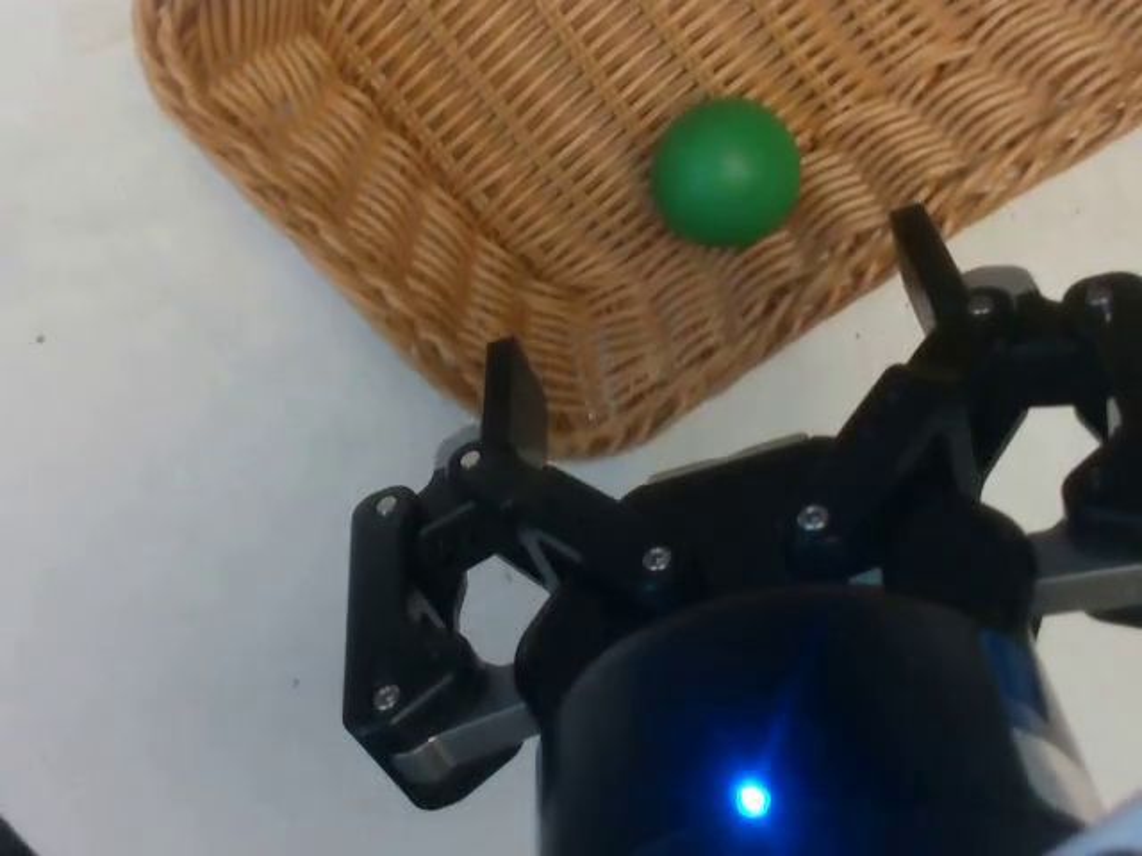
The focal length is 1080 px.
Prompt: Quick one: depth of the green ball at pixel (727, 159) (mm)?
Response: ~311 mm

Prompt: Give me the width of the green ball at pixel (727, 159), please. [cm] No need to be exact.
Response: ~4 cm

